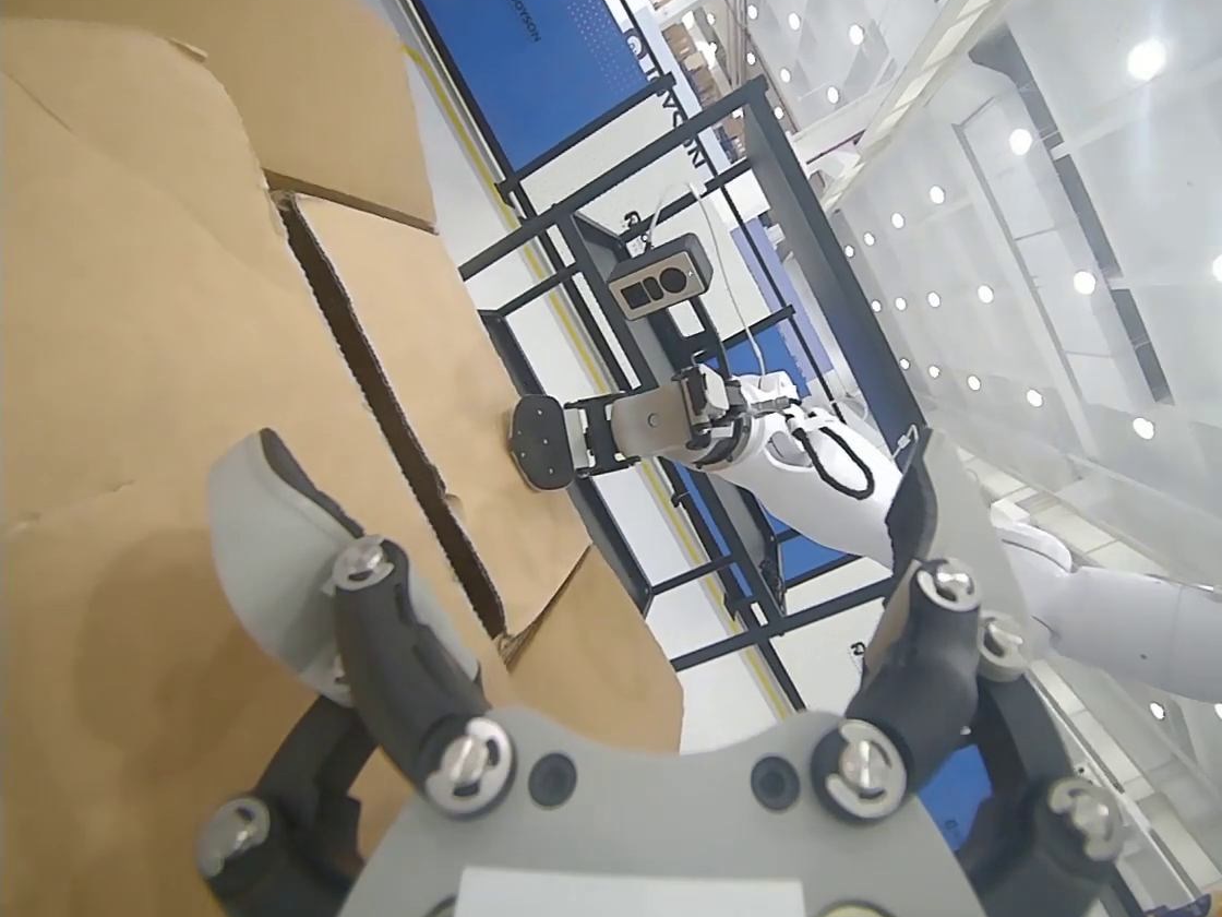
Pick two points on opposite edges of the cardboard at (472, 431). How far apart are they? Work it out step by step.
True size ≈ 22.3 cm
Edges: (364, 213), (553, 595)
Size in the image = √((553 − 364)² + (595 − 213)²) = 426 px
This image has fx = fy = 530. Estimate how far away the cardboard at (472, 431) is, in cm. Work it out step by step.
Depth = focal length × true size / size in the image = 530 × 22.3 / 426 = 27.7 cm
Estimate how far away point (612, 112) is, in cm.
275.7
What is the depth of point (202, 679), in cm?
11.1
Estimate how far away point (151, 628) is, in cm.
10.6
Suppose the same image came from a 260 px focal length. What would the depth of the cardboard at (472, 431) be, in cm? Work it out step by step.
Depth = focal length × true size / size in the image = 260 × 22.3 / 426 = 13.6 cm
